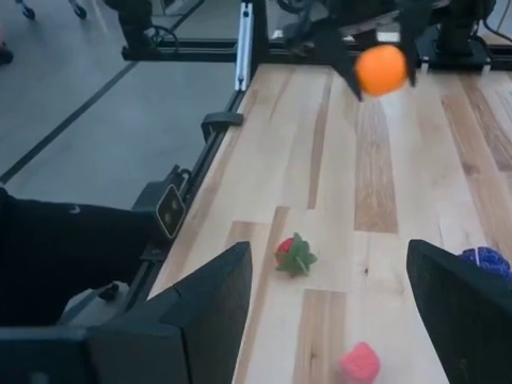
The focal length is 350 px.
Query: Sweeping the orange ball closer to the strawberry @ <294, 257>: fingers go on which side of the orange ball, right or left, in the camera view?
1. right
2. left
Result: 1. right
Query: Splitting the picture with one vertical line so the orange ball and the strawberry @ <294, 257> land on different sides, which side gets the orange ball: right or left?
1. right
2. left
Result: 1. right
